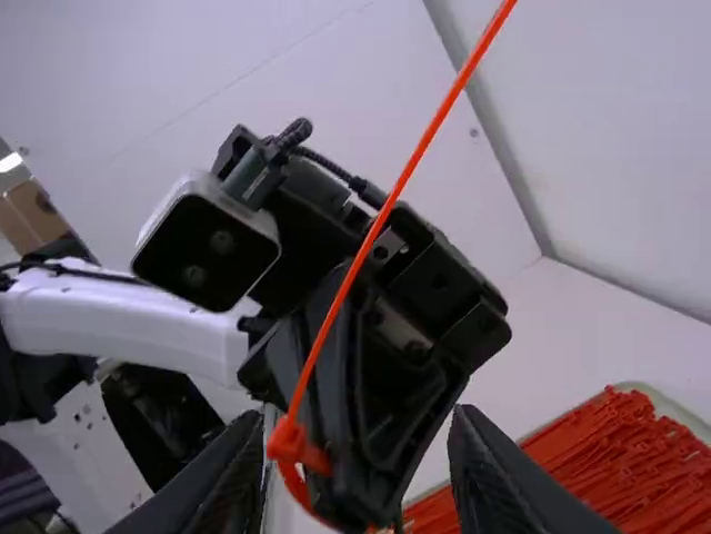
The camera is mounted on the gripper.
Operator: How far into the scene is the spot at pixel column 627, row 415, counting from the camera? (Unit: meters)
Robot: About 0.486 m from the camera.
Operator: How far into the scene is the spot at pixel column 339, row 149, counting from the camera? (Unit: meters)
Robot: About 0.825 m from the camera.
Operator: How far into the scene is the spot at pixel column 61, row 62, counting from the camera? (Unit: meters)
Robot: About 0.728 m from the camera.
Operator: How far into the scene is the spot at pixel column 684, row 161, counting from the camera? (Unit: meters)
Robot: About 0.485 m from the camera.
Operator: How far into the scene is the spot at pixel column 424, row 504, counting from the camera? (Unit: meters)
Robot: About 0.532 m from the camera.
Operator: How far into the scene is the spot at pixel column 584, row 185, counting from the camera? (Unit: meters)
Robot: About 0.694 m from the camera.
